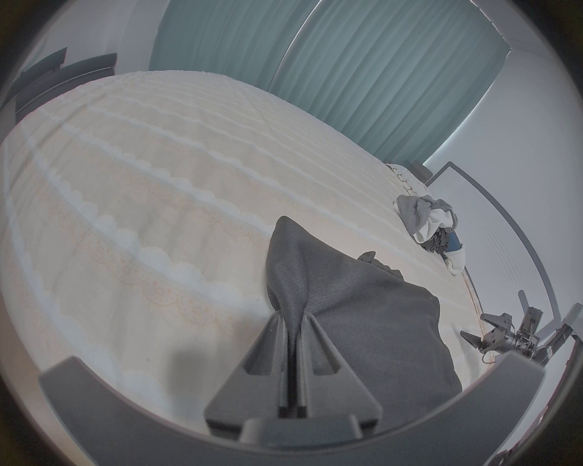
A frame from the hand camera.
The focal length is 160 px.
The real-world distance between the point at column 169, row 234 and the point at column 177, row 308 is approximately six centimetres.
Looking at the point at column 186, row 315 and the point at column 331, row 215, what sits nearer the lens is the point at column 186, row 315.
Relative to the camera, the point at column 196, row 150 is deeper than the point at column 354, row 325 by five centimetres.
Comparing how far the point at column 359, row 196 and the point at column 169, row 234 are from the camera, the nearer is the point at column 169, row 234.
Relative to the camera, the point at column 177, row 308 sits at a depth of eight centimetres.
The actual distance between the point at column 196, row 150 and the point at column 331, row 215 is close to twenty-one centimetres.
